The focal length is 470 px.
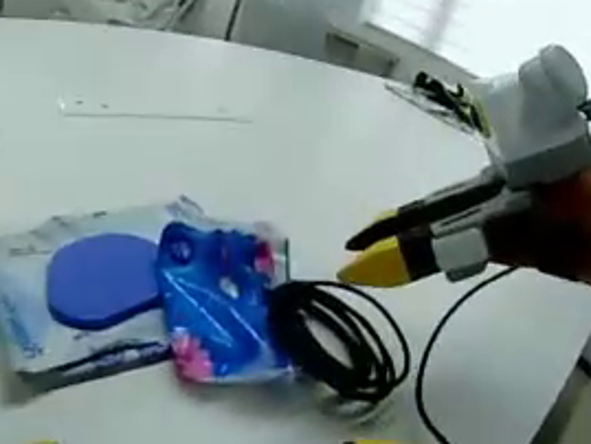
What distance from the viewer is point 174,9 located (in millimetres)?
2155

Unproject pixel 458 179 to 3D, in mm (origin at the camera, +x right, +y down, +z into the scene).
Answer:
(337, -88, 914)

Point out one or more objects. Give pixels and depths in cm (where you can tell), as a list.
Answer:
- dark blue disc (80,289): 27.0 cm
- blue patterned packet (220,300): 30.9 cm
- coiled black cable (339,343)

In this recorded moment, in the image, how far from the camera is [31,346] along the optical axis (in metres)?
0.22

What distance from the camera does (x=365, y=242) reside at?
0.34m

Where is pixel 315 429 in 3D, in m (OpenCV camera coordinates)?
(0.016, 0.127, 0.268)

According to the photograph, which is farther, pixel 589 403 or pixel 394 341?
pixel 589 403

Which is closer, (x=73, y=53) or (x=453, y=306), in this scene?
(x=453, y=306)

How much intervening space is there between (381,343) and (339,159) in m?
0.41

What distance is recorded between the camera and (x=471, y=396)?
1.157ft

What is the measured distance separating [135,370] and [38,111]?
1.286 ft

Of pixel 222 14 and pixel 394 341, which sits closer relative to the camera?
pixel 394 341

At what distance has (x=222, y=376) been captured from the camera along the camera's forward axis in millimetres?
265

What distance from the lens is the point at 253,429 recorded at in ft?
0.82

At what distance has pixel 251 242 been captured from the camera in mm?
339

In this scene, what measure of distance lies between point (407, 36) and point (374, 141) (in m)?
2.28

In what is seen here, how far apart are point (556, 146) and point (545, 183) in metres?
0.03

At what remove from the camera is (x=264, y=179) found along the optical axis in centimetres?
54.8
